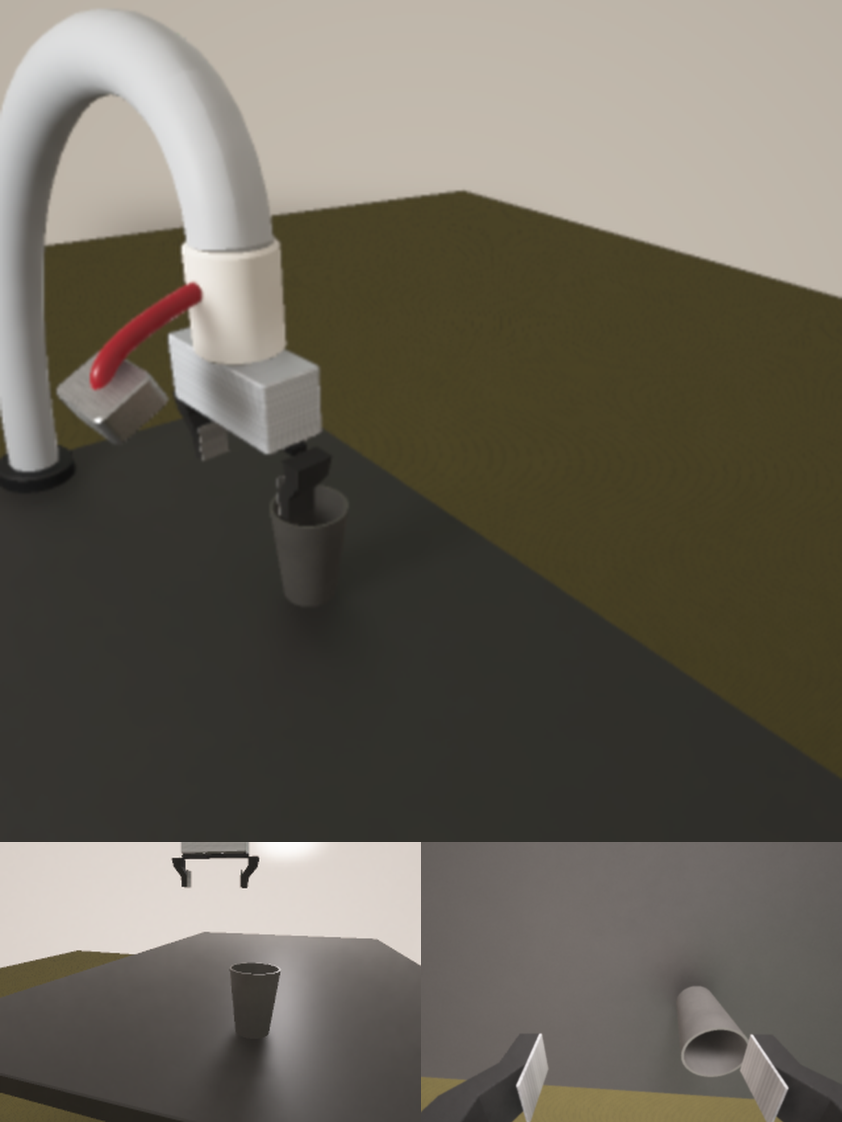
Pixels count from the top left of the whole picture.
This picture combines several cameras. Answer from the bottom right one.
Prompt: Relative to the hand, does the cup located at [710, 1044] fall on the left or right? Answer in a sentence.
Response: The cup located at [710, 1044] is positioned to the gripper's right.

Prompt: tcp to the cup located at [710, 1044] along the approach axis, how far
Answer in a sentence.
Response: In the pointing direction, the distance still to close between the jaws and the cup located at [710, 1044] is 16.7 centimetres.

